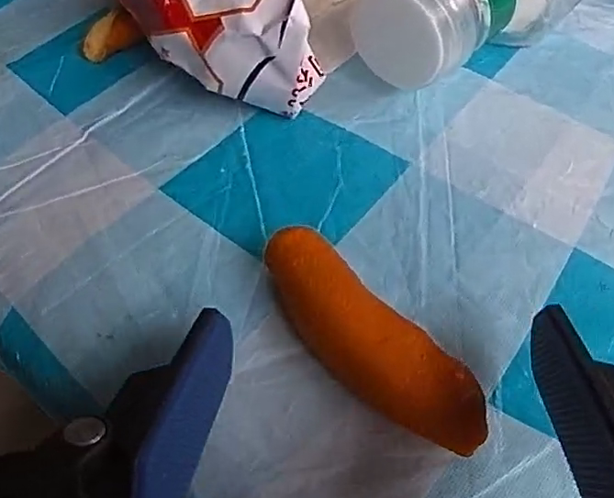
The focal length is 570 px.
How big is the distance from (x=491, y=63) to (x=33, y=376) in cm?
19.3

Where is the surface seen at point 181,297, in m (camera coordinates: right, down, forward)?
(-0.033, 0.013, 0.146)

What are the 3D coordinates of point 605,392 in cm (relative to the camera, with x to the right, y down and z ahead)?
(4.8, 2.5, 8.1)

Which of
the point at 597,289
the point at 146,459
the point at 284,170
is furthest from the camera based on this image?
the point at 284,170

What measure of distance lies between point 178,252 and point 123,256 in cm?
1.6

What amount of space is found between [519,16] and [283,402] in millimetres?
155

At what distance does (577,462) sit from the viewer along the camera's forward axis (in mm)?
86

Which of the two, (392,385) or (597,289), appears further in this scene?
(597,289)

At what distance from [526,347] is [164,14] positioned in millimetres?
149

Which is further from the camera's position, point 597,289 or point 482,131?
point 482,131

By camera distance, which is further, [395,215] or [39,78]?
[39,78]

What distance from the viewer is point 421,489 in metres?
0.114

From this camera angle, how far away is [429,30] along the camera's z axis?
0.520 ft

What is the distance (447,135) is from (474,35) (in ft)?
0.114

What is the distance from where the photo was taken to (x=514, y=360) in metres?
0.132

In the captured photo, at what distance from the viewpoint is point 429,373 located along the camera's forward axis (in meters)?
0.113

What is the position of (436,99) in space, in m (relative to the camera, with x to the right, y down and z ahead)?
(0.046, -0.053, 0.193)

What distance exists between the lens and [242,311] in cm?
14.4

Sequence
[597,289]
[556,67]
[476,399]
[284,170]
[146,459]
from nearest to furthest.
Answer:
1. [146,459]
2. [476,399]
3. [597,289]
4. [284,170]
5. [556,67]

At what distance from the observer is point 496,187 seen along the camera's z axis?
0.547 ft

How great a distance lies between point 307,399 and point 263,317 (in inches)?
0.97

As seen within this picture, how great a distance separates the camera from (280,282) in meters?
0.139

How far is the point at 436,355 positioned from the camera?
117 mm
